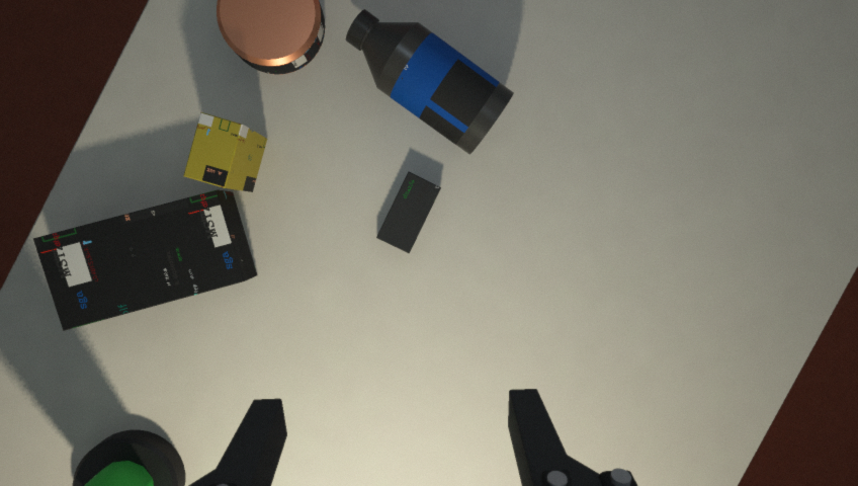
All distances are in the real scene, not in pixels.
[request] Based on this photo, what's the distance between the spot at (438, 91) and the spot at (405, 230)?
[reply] 12 cm
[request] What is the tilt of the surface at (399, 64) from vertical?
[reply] 68 deg
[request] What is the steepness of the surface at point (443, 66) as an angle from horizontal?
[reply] 14 deg
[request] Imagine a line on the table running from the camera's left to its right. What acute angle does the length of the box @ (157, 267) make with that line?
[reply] 15 deg
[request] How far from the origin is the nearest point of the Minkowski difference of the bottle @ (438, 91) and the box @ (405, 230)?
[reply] 4 cm
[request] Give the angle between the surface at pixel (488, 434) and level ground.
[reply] 0 deg
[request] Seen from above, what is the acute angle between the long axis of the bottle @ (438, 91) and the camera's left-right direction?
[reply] 35 deg
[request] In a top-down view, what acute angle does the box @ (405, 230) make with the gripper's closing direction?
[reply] 62 deg
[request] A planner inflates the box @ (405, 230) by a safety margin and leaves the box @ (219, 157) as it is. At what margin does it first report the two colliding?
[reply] 12 cm
